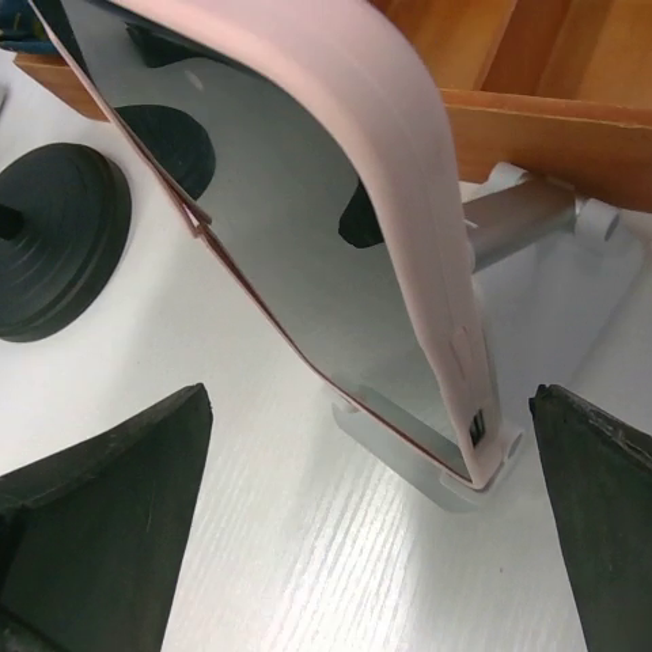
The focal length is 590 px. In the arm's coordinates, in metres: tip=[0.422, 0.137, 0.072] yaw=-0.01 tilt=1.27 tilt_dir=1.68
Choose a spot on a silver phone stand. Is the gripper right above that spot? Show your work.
Silver phone stand: at (606, 279)
Where the gripper would land: (437, 436)
Error right in the image ≈ 0.063 m
Error up in the image ≈ 0.049 m
Image right, in the arm's axes = (cos(yaw), sin(yaw)) = (cos(-0.01), sin(-0.01)) = (1.000, -0.010)
Image up, in the arm's axes = (-sin(yaw), cos(yaw)) = (0.010, 1.000)
Move = error right × image right + error up × image up = 0.063 × (1.000, -0.010) + 0.049 × (0.010, 1.000) = (0.063, 0.048) m
New position = tip + move = (0.422, 0.137) + (0.063, 0.048) = (0.485, 0.185) m
Distance to move = √(0.063² + 0.048²) = 0.079 m
Lined up (within 0.02 m)? 0.079 ≥ 0.02, so no
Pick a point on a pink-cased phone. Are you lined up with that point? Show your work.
Pink-cased phone: at (279, 246)
Where the gripper would land: (437, 436)
Error right in the image ≈ 0.002 m
Error up in the image ≈ 0.015 m
Image right, in the arm's axes = (cos(yaw), sin(yaw)) = (cos(-0.01), sin(-0.01)) = (1.000, -0.010)
Image up, in the arm's axes = (-sin(yaw), cos(yaw)) = (0.010, 1.000)
Move = error right × image right + error up × image up = 0.002 × (1.000, -0.010) + 0.015 × (0.010, 1.000) = (0.002, 0.015) m
New position = tip + move = (0.422, 0.137) + (0.002, 0.015) = (0.424, 0.152) m
Distance to move = √(0.002² + 0.015²) = 0.015 m
Lined up (within 0.02 m)? 0.015 < 0.02, so yes
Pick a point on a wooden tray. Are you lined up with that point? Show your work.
Wooden tray: at (621, 136)
Where the gripper would land: (437, 436)
Error right in the image ≈ 0.070 m
Error up in the image ≈ 0.074 m
Image right, in the arm's axes = (cos(yaw), sin(yaw)) = (cos(-0.01), sin(-0.01)) = (1.000, -0.010)
Image up, in the arm's axes = (-sin(yaw), cos(yaw)) = (0.010, 1.000)
Move = error right × image right + error up × image up = 0.070 × (1.000, -0.010) + 0.074 × (0.010, 1.000) = (0.071, 0.073) m
New position = tip + move = (0.422, 0.137) + (0.071, 0.073) = (0.493, 0.210) m
Distance to move = √(0.071² + 0.073²) = 0.102 m
Lined up (within 0.02 m)? 0.102 ≥ 0.02, so no
